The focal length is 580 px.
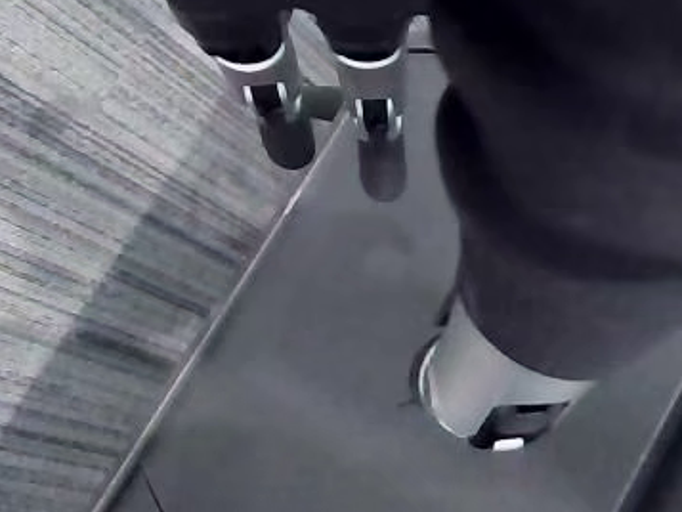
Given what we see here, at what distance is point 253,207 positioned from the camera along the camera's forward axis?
730 mm

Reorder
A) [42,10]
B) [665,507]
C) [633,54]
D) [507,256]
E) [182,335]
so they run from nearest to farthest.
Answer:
[633,54], [507,256], [665,507], [42,10], [182,335]

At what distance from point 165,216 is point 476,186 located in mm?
646

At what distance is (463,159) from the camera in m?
0.076

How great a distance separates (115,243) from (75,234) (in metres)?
0.037

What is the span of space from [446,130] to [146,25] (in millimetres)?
603

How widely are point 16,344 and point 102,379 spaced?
0.307 feet

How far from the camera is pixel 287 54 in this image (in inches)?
5.11

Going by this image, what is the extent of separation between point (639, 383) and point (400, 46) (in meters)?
0.165

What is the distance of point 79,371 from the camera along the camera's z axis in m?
0.698

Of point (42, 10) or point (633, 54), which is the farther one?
point (42, 10)

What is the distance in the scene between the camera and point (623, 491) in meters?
0.191

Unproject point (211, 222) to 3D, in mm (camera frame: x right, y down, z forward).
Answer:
(-144, -38, 713)

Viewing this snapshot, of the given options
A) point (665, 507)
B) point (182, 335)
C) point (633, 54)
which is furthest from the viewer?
point (182, 335)

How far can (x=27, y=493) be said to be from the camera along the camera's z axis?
2.357ft

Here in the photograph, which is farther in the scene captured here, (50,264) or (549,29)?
(50,264)

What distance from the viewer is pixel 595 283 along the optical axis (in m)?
0.071

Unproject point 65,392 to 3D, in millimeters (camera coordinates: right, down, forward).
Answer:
(-289, 148, 700)

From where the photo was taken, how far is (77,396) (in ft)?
2.323

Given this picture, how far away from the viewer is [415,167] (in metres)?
0.351

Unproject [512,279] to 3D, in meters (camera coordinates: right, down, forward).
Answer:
(0.024, 0.004, 0.080)

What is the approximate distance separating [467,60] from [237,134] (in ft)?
2.128

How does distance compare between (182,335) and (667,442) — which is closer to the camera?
(667,442)
